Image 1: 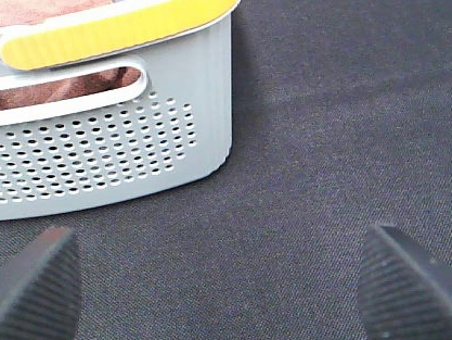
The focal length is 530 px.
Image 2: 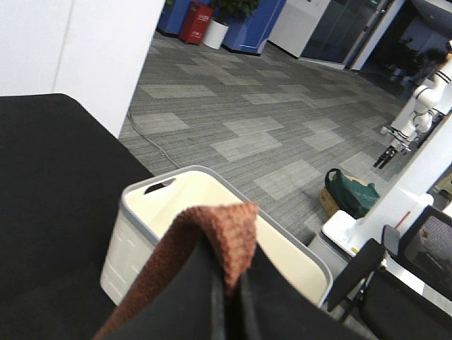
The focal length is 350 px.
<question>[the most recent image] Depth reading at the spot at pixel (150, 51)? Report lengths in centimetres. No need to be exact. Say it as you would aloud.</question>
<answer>Four hundred ten centimetres.</answer>
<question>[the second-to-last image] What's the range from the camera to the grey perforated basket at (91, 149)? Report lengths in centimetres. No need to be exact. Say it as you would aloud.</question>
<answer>Thirty-seven centimetres.</answer>
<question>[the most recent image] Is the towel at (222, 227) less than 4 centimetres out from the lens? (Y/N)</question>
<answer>N.</answer>
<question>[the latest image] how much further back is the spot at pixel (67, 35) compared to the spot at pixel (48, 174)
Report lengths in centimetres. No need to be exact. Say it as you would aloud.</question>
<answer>Twenty-five centimetres.</answer>
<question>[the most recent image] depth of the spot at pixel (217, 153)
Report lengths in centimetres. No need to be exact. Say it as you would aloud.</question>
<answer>Two hundred seventy-four centimetres.</answer>
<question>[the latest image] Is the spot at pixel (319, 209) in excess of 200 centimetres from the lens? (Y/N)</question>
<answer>Y.</answer>
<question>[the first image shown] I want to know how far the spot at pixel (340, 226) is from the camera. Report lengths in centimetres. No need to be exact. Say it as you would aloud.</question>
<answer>Forty-one centimetres.</answer>
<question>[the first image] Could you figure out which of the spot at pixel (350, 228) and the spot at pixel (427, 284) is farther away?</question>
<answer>The spot at pixel (350, 228).</answer>
